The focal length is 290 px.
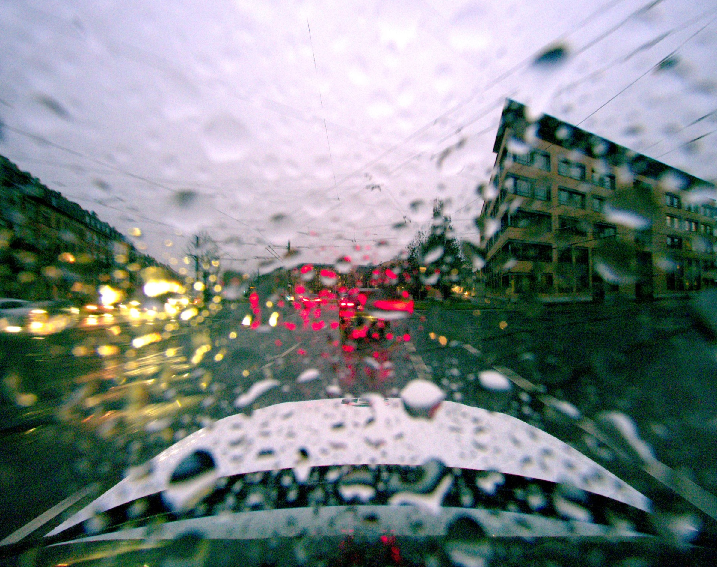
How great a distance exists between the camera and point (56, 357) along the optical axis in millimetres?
7246

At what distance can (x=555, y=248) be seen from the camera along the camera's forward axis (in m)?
34.0

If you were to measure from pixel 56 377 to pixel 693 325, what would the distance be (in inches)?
767

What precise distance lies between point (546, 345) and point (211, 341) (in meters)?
27.5

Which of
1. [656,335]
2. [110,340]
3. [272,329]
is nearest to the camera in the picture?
[656,335]

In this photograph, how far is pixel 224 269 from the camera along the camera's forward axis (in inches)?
1110

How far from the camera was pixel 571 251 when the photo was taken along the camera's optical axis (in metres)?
35.7

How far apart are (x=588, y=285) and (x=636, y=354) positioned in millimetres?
38697

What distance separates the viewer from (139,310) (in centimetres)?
3325

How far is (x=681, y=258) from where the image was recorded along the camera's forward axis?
5027 cm

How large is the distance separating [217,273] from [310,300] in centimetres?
921

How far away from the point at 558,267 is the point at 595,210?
11.2 metres

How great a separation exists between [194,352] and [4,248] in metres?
28.4

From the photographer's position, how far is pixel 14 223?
3634cm

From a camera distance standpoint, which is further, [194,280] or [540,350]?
[194,280]

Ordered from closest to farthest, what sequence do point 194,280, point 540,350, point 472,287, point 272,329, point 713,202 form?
1. point 540,350
2. point 194,280
3. point 272,329
4. point 472,287
5. point 713,202

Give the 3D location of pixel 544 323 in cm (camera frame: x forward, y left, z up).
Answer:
(1212, -778, -167)

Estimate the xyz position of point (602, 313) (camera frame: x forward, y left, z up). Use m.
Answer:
(16.26, -13.73, -1.68)

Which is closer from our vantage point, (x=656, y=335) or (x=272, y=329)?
(x=656, y=335)

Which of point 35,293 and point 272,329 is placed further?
point 35,293

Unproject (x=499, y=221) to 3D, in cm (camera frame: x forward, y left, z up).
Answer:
(3761, -1817, 788)

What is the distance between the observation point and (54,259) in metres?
26.3

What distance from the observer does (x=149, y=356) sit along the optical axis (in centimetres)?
715
